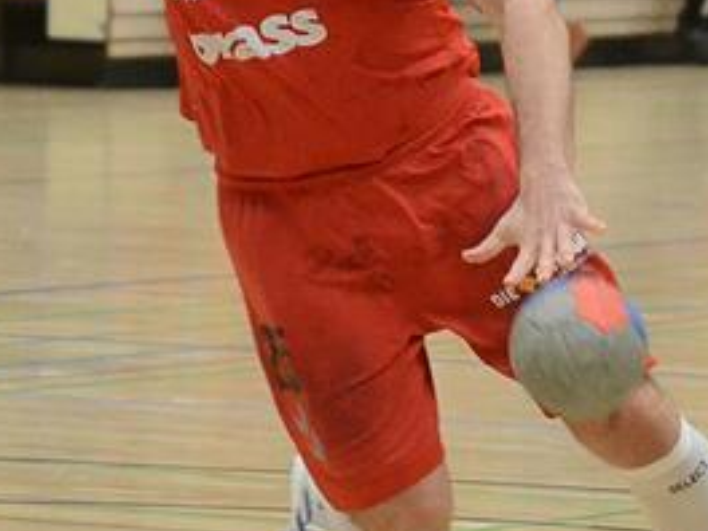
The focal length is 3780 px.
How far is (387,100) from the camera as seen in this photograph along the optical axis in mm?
6239

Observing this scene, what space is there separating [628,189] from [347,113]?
30.3ft

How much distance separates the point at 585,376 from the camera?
18.9 ft

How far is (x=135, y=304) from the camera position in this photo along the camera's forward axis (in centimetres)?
1179

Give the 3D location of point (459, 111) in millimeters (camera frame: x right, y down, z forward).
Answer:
(176, -257, 6313)

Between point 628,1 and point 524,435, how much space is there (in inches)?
571

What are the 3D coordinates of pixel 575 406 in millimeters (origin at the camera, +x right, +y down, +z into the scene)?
(337, 215, 5822)

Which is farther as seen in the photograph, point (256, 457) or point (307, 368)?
point (256, 457)

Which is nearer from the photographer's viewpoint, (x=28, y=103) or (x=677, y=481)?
(x=677, y=481)

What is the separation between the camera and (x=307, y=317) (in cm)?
629

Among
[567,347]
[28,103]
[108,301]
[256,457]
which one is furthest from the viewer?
[28,103]

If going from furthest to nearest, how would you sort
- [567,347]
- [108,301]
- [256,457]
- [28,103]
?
1. [28,103]
2. [108,301]
3. [256,457]
4. [567,347]

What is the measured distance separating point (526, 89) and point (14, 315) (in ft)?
19.1

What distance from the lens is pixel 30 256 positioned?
1302 cm

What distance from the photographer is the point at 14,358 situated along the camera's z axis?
1051 cm

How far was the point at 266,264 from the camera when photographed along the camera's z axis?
633cm

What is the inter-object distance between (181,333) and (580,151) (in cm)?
610

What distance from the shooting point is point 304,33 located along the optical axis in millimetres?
6193

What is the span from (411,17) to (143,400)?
3.59 meters

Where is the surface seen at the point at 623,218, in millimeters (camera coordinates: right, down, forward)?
(1011, -177, 14308)

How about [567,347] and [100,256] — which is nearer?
[567,347]

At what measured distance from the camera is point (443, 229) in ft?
20.4

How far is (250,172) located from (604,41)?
1712cm
